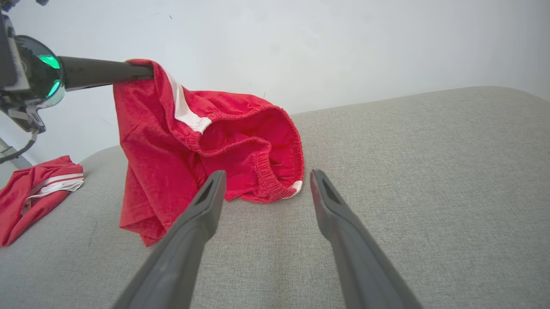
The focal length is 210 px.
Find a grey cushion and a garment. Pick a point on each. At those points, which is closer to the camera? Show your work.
Grey cushion: at (440, 152), depth ≈ 25.8 cm
Garment: at (195, 133), depth ≈ 21.2 cm
Depths: 21.2 < 25.8
Answer: garment
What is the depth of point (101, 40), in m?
0.559
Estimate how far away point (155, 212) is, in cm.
21.2
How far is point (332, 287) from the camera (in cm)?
17.3
